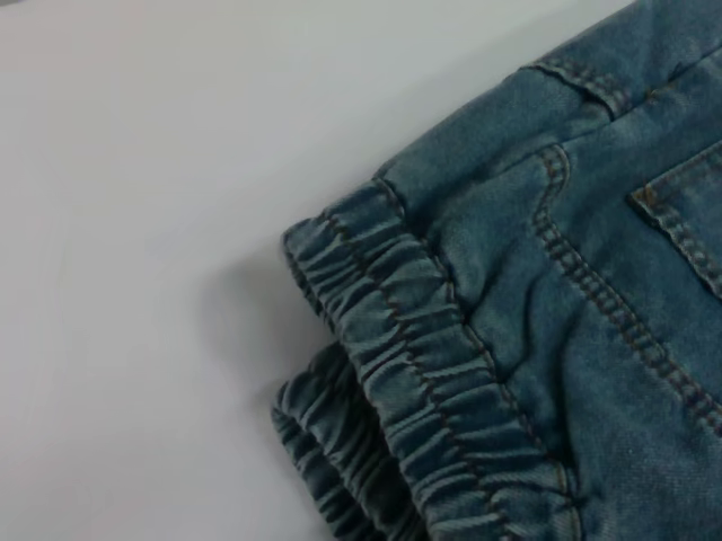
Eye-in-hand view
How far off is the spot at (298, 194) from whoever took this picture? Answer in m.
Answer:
~0.277 m.
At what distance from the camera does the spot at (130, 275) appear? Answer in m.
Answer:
~0.260 m.
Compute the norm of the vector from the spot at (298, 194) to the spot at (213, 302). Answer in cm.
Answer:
~5.6 cm.
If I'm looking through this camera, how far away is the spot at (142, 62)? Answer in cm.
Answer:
~30.5 cm.
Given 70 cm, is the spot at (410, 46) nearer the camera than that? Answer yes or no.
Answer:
Yes.
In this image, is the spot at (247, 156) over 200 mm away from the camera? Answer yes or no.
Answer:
Yes.
